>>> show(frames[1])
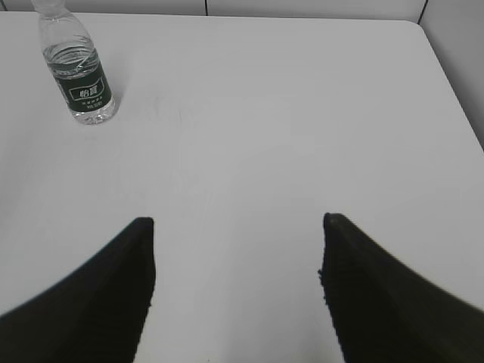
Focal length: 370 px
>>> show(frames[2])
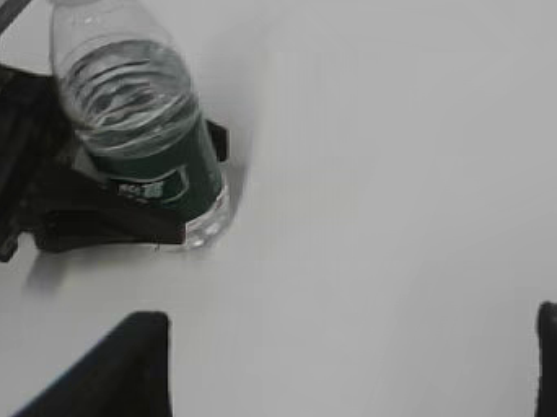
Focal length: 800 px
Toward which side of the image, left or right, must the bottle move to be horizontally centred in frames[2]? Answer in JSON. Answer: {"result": "right"}
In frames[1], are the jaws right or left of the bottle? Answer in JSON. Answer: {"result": "right"}
